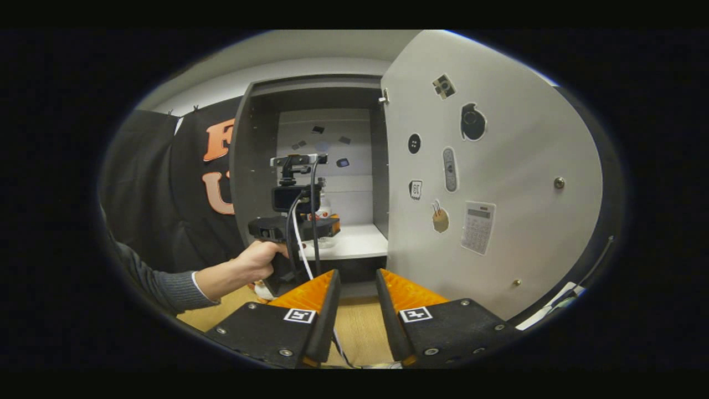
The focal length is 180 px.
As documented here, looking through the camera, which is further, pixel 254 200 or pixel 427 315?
pixel 254 200

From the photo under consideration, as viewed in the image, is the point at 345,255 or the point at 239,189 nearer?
the point at 239,189

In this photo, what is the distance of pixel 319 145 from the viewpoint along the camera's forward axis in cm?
71.9

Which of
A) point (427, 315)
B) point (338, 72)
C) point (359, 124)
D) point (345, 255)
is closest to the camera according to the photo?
point (427, 315)

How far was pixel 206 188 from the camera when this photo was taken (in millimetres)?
782

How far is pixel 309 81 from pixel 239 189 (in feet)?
1.26

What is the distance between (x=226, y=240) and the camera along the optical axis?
888 millimetres

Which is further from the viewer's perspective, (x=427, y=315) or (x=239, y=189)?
(x=239, y=189)

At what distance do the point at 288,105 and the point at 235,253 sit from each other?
3.390 feet

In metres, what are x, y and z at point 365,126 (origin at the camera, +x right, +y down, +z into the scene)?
(0.047, -0.399, 0.726)

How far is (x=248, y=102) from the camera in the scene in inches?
13.50

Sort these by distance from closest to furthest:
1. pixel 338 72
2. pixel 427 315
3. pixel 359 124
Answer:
pixel 427 315 < pixel 338 72 < pixel 359 124

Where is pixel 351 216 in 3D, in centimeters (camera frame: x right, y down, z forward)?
(-1.9, 6.7, 83.6)

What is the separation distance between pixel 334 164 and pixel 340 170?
41 millimetres

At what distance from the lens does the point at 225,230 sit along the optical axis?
34.33 inches

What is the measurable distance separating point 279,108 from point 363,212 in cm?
64.6

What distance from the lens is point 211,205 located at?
2.668 feet

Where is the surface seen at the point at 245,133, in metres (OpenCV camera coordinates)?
(-0.298, -0.216, 0.372)

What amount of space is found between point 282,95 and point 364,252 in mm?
611

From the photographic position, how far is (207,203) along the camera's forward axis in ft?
2.64

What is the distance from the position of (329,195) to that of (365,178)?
0.616ft

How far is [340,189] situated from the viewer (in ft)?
2.60

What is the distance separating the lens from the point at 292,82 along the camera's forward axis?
1.175 feet
